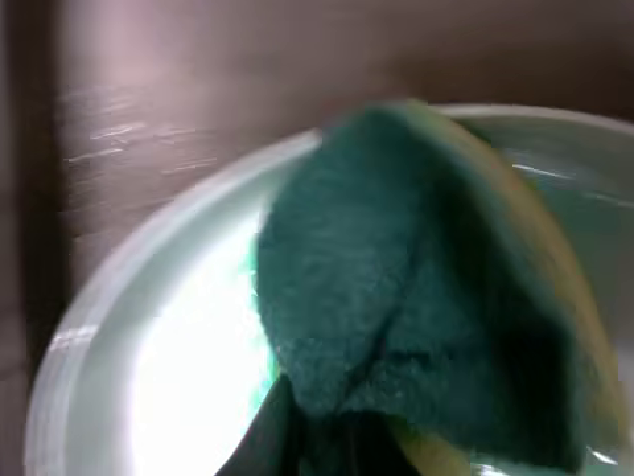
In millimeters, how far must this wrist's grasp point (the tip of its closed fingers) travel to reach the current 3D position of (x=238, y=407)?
29

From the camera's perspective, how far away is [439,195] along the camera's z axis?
86 millimetres

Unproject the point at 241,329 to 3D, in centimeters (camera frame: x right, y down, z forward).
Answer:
(-1.9, 2.3, 10.6)

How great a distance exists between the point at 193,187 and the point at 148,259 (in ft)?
0.068

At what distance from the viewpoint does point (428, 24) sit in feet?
0.288

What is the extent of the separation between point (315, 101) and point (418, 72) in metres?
0.023

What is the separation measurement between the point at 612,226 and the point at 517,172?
2.9 centimetres

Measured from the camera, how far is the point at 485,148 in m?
0.091

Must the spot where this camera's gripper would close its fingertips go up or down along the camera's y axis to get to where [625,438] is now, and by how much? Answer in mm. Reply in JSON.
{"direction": "down", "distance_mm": 23}

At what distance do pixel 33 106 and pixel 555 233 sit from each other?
0.119m

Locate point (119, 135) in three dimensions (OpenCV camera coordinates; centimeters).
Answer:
(-4.3, -2.3, 9.5)

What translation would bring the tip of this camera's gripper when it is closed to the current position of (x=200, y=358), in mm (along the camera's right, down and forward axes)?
(-30, -3, 14)

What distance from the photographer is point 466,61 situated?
0.090 meters

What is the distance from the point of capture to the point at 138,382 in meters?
0.111

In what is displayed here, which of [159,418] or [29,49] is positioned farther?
[159,418]

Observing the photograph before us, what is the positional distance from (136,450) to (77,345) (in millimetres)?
34

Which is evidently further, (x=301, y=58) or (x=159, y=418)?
(x=159, y=418)

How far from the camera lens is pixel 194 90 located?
0.301 feet

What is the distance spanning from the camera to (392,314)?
3.45 inches

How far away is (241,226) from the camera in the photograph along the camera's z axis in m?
0.099

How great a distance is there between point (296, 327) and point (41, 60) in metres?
0.077

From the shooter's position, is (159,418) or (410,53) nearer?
(410,53)

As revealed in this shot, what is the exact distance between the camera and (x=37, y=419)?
0.381ft

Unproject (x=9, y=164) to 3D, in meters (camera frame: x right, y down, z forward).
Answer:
(-0.068, -0.016, 0.096)

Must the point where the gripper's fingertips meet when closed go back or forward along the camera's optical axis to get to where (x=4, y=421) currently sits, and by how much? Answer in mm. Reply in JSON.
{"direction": "forward", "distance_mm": 22}
